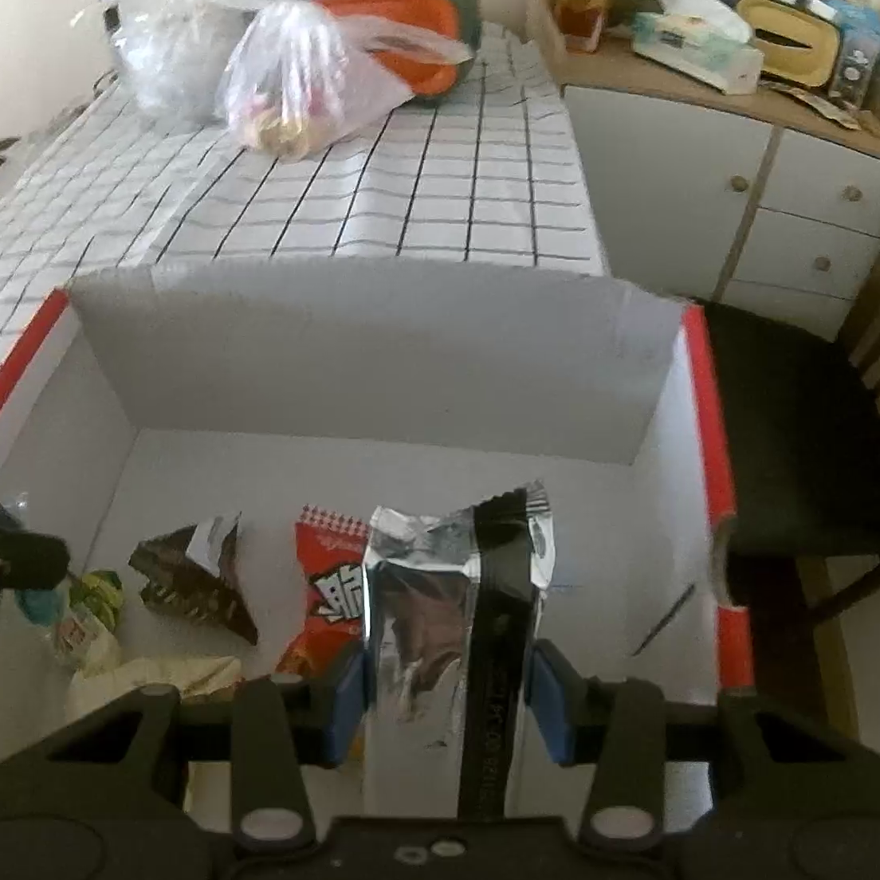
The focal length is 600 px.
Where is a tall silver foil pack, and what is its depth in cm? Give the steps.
Position in the image: (455, 589)
Opposite edges: (367, 650), (529, 650)
Size in pixels = 529 − 367 = 162 px
Real size ≈ 3.5 cm
Depth = focal length × real size ÷ size in pixels = 600 × 3.5 ÷ 162 = 13.0 cm
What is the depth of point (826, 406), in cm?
72.4
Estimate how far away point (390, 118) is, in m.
0.502
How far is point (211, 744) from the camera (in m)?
0.081
